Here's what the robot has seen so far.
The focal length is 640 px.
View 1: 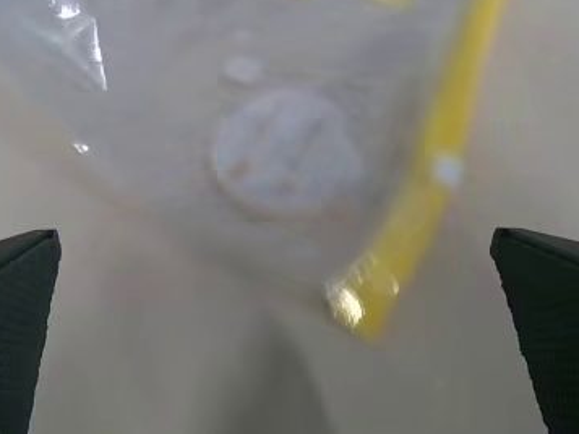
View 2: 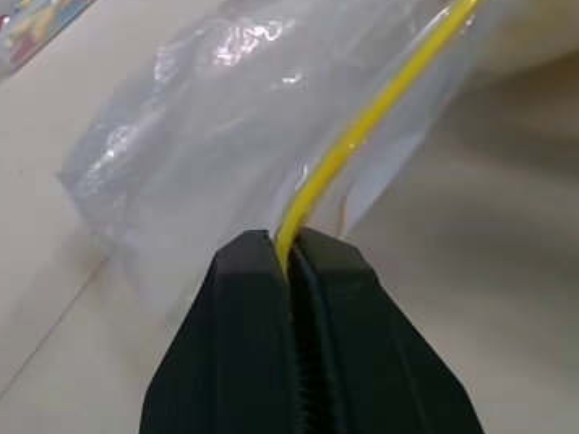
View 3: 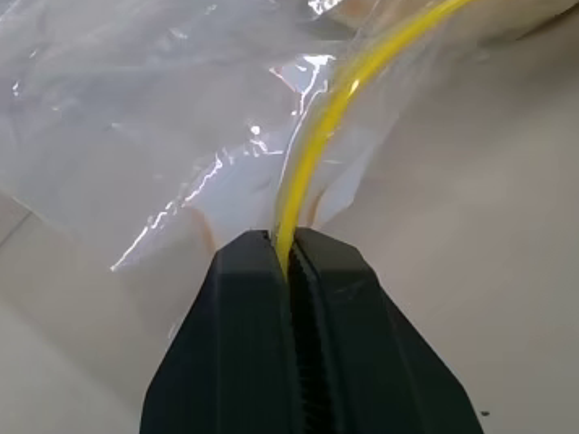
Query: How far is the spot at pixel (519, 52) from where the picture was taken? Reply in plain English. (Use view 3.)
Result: About 165 millimetres.
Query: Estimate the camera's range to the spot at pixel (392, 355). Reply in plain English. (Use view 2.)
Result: The camera is 69 millimetres from the spot at pixel (392, 355).
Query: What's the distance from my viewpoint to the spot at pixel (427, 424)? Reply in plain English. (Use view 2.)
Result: 64 millimetres or so.
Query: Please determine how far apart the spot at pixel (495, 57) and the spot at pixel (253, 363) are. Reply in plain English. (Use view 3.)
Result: The distance is about 128 millimetres.
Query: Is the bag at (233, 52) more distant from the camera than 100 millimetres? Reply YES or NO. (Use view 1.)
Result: YES
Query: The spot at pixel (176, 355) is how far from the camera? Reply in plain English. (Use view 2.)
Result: About 72 millimetres from the camera.
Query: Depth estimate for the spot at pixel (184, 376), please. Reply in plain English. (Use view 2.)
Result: That's 68 millimetres.
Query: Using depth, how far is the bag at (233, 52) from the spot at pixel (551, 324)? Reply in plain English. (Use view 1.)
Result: Looks like 136 millimetres.
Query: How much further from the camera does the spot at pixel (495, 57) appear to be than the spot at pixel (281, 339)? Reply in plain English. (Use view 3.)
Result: That's about 98 millimetres.
